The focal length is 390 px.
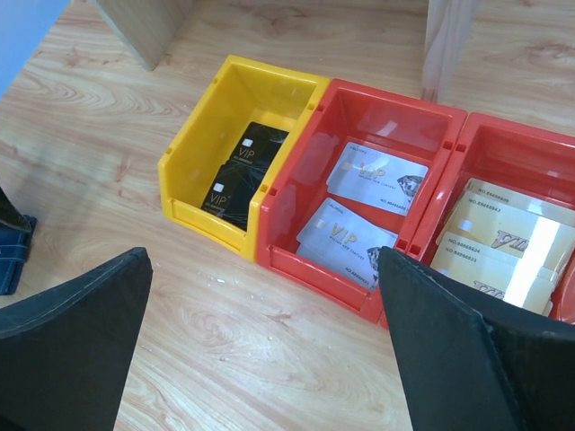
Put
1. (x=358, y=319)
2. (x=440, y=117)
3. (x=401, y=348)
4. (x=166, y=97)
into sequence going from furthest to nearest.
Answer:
(x=166, y=97) → (x=358, y=319) → (x=440, y=117) → (x=401, y=348)

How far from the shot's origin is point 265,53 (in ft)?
1.628

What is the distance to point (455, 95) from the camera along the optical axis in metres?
0.408

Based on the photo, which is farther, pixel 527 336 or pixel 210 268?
pixel 210 268

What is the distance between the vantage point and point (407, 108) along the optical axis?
0.326m

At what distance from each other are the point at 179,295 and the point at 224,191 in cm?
12.1

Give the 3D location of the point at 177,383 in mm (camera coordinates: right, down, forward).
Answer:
(-106, 162, 364)

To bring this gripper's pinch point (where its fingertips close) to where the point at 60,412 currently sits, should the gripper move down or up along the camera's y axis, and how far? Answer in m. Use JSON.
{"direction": "down", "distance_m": 0.027}

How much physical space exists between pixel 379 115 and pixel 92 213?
0.357 meters

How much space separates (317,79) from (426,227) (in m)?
0.170

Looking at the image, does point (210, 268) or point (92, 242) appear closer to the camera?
point (210, 268)

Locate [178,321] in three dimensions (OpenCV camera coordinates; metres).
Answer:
(-0.112, 0.108, 0.388)

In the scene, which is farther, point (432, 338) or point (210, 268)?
point (210, 268)

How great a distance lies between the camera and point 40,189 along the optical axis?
0.506 metres

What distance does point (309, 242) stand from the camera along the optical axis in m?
0.377

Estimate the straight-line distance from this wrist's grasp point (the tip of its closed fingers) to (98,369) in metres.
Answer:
0.064

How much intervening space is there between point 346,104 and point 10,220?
39.7cm

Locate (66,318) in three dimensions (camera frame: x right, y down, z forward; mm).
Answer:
(-51, 24, 85)

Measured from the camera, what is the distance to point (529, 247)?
12.32 inches

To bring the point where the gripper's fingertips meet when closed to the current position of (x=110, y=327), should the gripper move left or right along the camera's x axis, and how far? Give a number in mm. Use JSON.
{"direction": "left", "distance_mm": 37}

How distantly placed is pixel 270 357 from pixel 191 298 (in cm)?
10.3

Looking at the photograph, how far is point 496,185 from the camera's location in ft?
1.142

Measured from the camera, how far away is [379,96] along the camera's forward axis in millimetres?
334

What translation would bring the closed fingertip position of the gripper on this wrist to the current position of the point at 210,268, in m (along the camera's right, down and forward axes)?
(-0.066, 0.038, 0.253)

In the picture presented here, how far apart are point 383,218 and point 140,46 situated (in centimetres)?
39.2

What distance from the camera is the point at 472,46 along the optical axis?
42.5cm

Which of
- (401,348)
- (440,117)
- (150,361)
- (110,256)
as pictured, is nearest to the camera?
(401,348)
